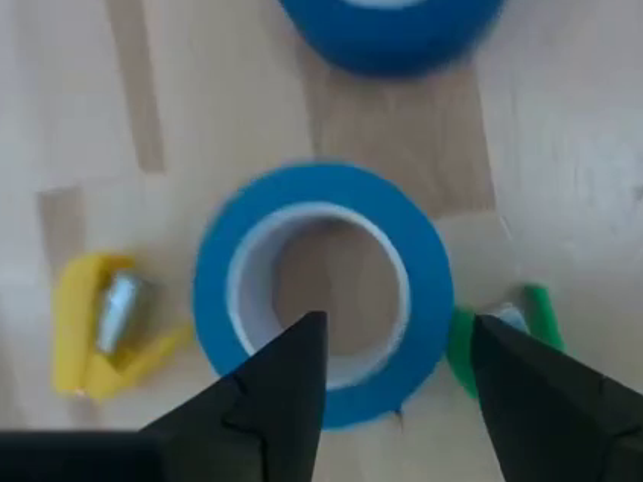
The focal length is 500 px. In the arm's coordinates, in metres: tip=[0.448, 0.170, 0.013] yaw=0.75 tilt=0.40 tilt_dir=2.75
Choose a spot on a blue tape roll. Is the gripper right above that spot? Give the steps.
Blue tape roll: pixel (323, 283)
Where the gripper would land: (403, 332)
Error right in the image ~ -0.024 m
Error up in the image ~ 0.010 m
Image right, in the arm's axes = (cos(yaw), sin(yaw)) = (cos(0.75), sin(0.75)) = (0.732, 0.682)
Image up, in the arm's axes = (-sin(yaw), cos(yaw)) = (-0.682, 0.732)
Move = error right * image right + error up * image up = -0.024 * (0.732, 0.682) + 0.010 * (-0.682, 0.732) = (-0.024, -0.009) m
Goal = tip + move = (0.448, 0.170) + (-0.024, -0.009) = (0.424, 0.161) m
Length of the move = sqrt((-0.024)**2 + (-0.009)**2) = 0.026 m
Lined up (within 0.02 m)? 0.026 >= 0.02, so no
